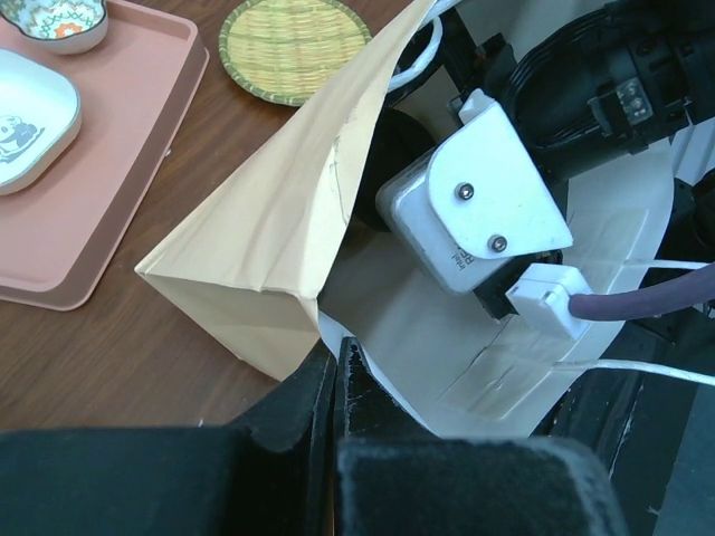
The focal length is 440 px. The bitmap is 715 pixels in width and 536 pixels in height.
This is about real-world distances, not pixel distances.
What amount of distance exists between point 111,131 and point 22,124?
8.0 centimetres

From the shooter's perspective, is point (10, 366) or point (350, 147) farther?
point (10, 366)

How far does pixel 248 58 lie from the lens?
0.50 metres

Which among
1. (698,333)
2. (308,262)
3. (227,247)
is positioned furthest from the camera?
(698,333)

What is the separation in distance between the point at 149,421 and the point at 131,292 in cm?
11.9

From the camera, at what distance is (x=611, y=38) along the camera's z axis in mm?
154

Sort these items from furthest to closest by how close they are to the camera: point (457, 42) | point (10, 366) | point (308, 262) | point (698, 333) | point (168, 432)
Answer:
point (698, 333)
point (10, 366)
point (457, 42)
point (308, 262)
point (168, 432)

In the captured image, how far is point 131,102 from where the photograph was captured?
18.02 inches

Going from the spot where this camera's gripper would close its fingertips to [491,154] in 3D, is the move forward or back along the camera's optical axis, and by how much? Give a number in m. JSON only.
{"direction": "back", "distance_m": 0.021}

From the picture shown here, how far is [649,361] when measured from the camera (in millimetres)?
431

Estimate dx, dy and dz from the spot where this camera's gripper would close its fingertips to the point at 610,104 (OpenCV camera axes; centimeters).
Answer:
(9.8, -8.6, 0.9)

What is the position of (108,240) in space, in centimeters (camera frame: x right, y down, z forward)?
(-23.8, -2.9, 40.3)

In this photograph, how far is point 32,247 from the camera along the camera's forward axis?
390 millimetres

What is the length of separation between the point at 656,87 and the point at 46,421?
459 mm

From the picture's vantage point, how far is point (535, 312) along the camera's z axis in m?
0.13

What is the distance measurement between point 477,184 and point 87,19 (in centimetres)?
55.2

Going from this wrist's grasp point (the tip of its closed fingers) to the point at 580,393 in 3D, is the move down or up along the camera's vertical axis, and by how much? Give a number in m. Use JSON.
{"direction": "down", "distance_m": 0.093}

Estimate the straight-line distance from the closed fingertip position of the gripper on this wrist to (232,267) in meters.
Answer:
0.04

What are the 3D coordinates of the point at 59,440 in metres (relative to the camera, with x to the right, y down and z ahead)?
(-0.024, 0.013, 0.033)

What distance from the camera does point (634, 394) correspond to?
0.42 meters

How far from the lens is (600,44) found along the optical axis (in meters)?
0.16

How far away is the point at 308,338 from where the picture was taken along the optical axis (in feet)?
0.46

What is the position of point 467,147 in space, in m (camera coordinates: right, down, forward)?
(0.030, -0.036, 0.126)

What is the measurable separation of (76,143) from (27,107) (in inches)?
2.39

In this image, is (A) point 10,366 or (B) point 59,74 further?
(B) point 59,74

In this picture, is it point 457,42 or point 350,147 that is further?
point 457,42

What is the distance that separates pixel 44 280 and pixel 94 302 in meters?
0.04
